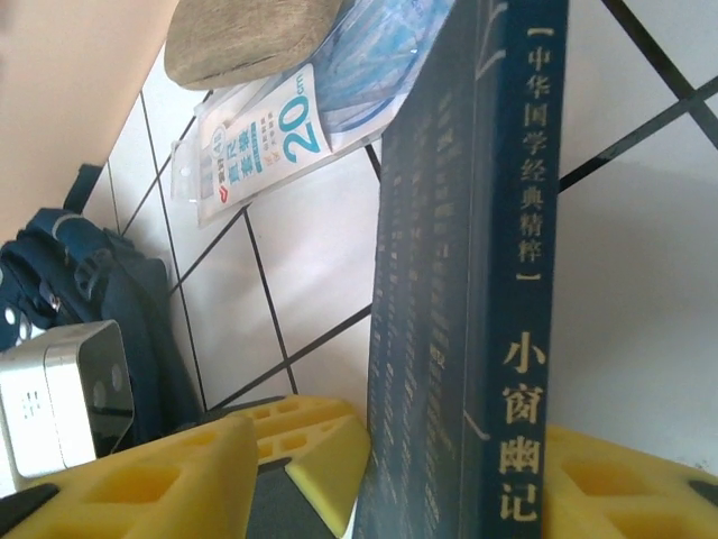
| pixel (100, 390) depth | 15.3 cm |
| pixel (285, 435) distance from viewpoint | 17.3 cm |
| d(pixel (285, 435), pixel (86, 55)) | 40.6 cm |
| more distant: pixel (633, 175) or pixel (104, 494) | Pixel (633, 175) |
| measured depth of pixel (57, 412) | 13.8 cm |
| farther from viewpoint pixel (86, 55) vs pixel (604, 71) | Pixel (86, 55) |
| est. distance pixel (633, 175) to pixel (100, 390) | 18.5 cm |
